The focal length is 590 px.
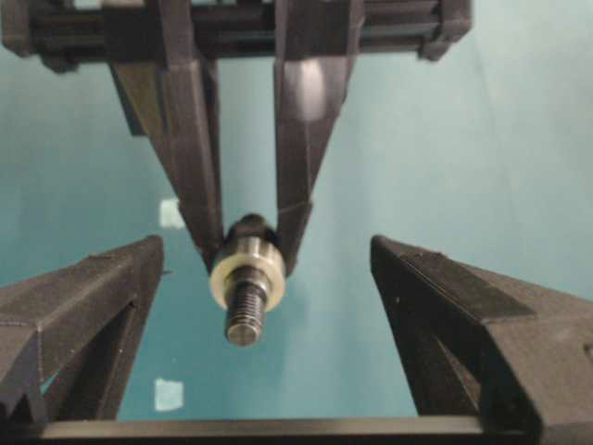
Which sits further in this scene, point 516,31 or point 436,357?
point 516,31

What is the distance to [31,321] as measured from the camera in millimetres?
85

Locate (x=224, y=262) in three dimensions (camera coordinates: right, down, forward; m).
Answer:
(-0.016, 0.011, 0.151)

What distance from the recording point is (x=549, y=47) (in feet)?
1.081

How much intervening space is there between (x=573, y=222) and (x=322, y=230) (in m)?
0.121

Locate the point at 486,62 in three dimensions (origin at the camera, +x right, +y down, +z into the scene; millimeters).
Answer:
(107, -84, 315)

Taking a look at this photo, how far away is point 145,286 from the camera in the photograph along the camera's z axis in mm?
141

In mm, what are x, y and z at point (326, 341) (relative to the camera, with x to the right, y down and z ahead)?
(17, 51, 244)

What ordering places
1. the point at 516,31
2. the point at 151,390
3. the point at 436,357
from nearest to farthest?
the point at 436,357 → the point at 151,390 → the point at 516,31

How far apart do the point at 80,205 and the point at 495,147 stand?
7.67 inches

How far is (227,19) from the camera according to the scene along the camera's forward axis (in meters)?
0.154

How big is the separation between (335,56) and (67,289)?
0.269ft

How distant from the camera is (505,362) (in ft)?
0.251

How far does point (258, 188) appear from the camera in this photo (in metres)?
0.259

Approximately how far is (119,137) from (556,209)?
205mm

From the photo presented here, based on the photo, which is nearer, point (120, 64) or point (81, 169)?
point (120, 64)

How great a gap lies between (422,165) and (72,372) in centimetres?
20.1

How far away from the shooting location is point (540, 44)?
0.329 meters

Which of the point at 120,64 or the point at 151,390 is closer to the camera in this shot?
the point at 120,64

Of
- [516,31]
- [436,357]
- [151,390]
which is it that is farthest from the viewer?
[516,31]

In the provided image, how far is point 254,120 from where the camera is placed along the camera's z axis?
0.892 ft

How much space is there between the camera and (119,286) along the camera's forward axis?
11.9cm
